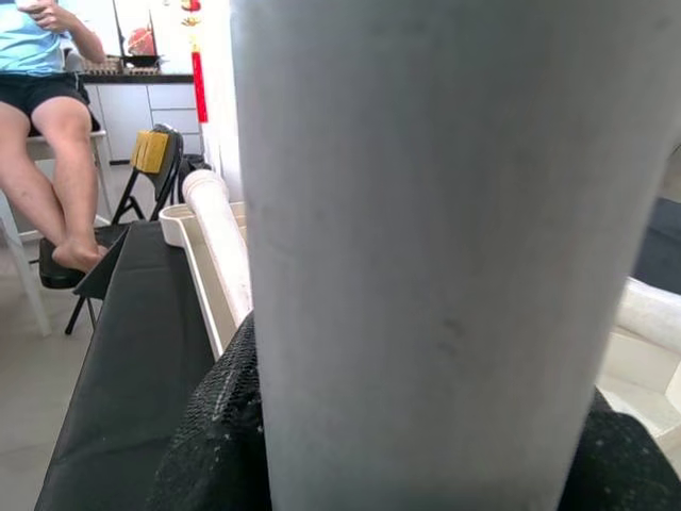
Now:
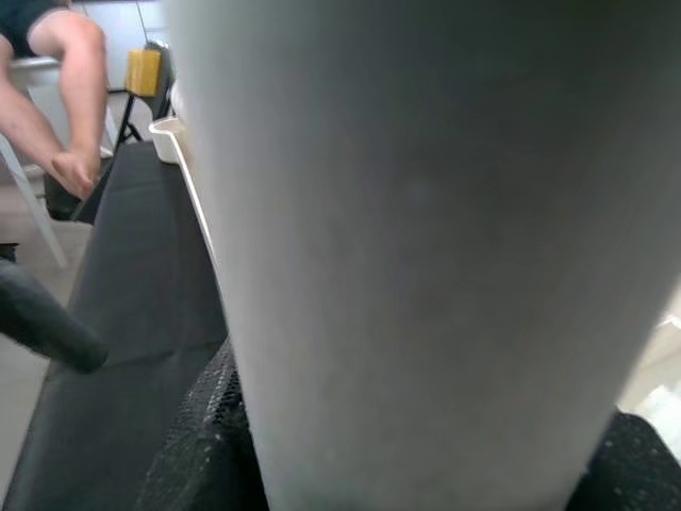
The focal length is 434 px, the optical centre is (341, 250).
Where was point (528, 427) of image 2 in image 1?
out of view
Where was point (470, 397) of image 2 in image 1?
out of view
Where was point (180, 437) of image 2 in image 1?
on the gripper
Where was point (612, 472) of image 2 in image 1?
on the gripper
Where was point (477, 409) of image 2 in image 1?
out of view
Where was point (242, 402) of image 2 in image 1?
on the gripper
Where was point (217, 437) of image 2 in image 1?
on the gripper
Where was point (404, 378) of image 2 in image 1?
out of view
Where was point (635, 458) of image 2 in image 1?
on the gripper
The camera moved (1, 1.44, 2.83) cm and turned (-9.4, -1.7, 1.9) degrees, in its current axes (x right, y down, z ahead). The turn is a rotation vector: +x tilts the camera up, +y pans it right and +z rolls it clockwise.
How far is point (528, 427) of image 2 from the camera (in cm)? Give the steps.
In image 1: out of view, so can't triangulate
Depth ≈ 5.8 cm
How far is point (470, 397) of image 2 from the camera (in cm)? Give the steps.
In image 1: out of view, so can't triangulate
Depth ≈ 5.7 cm
